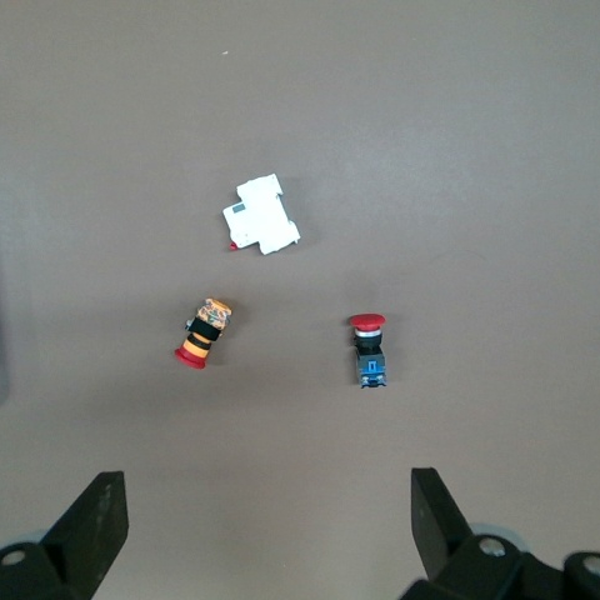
(1) Would shifting the white circuit breaker to the right, in the camera's view, reduce its clearance from the blue-bodied red push button at <368, 349>?
Solution: Yes.
(2) To pan the camera from the white circuit breaker toward the blue-bodied red push button at <368, 349>, which way should it not turn, right or left?
Solution: Left.
(3) If the camera image were mistakenly flipped horizontally, would the red-and-orange push button at <204, 333> appear to the right or left of the gripper?
Solution: Right.
(4) If the image is read out row by row starting from the top, is the blue-bodied red push button at <368, 349> reached before the white circuit breaker?
Solution: No.
